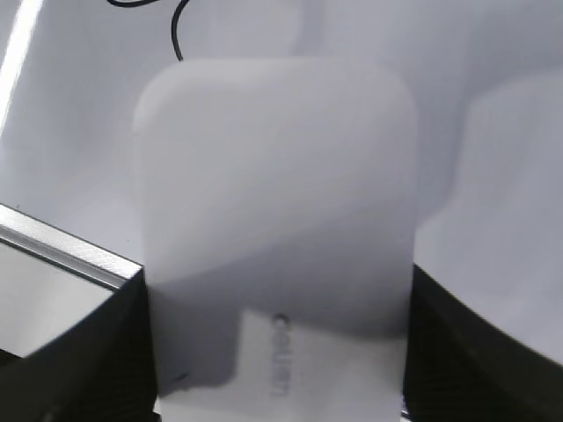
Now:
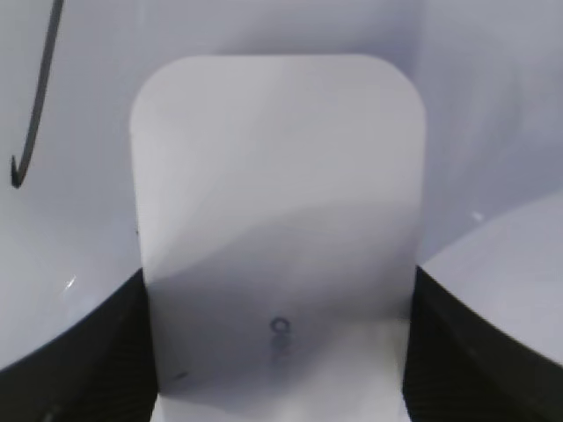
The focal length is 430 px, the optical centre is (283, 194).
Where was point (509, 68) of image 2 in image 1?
out of view
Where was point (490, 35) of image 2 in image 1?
out of view
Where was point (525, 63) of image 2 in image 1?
out of view
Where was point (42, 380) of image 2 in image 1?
on the gripper
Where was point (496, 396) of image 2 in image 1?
on the gripper
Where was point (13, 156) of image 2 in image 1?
out of view
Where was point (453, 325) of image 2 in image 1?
on the gripper
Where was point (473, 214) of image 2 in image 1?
out of view
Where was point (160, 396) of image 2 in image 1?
moved
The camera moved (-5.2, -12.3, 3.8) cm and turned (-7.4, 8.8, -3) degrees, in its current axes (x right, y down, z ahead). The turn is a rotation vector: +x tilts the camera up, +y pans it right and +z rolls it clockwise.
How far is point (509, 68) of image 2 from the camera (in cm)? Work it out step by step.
Same point in image 1: out of view, so can't triangulate
Depth ≈ 12.2 cm
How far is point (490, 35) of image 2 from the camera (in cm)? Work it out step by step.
Same point in image 1: out of view, so can't triangulate
Depth ≈ 11.8 cm
